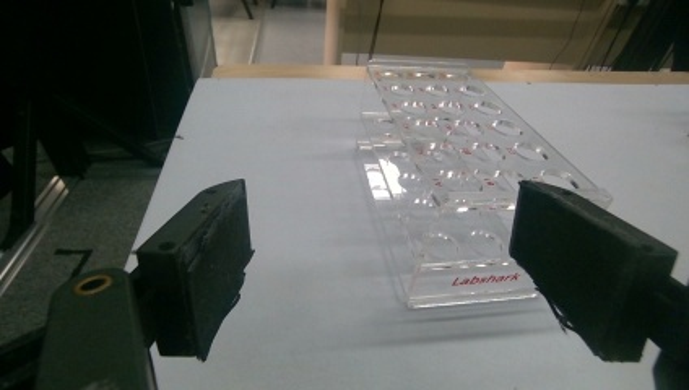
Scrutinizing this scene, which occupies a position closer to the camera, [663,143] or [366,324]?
[366,324]

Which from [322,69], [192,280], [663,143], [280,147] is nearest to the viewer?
[192,280]

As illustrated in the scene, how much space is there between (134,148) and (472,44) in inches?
56.56

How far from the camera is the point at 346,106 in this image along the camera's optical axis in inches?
14.13

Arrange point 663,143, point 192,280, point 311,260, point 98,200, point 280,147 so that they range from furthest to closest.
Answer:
point 98,200
point 663,143
point 280,147
point 311,260
point 192,280

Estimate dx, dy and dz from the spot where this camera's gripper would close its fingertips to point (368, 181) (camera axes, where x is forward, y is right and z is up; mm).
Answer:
(156, 8, 12)

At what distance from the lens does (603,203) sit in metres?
0.142

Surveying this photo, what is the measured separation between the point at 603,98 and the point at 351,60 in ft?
4.313

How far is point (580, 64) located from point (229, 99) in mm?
1837

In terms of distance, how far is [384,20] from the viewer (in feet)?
4.809

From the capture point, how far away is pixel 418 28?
1496 mm

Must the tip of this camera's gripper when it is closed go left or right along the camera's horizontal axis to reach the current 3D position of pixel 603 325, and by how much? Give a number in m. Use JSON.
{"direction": "right", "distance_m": 0.042}

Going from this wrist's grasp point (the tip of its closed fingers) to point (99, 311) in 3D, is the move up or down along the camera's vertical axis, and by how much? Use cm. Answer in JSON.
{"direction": "down", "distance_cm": 1.6}

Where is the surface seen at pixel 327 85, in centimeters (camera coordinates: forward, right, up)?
(39.5, -1.8, 12.3)

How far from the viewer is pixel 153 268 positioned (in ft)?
0.208

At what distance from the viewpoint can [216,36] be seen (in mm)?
2624

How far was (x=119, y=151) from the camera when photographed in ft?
4.367

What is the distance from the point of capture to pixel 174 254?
6.2 cm

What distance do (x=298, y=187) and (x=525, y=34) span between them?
1.683 metres

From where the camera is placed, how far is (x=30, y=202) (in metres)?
1.039

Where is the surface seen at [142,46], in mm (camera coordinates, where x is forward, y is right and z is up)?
(1131, -651, 480)

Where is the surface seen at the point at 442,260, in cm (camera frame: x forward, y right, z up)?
(17.2, 4.8, -3.2)

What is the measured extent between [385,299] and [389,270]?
0.065 feet

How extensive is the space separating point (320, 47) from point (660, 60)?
198.5cm

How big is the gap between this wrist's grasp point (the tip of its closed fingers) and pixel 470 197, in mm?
57

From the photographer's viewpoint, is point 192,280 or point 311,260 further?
point 311,260

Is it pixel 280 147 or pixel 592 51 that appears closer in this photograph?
pixel 280 147
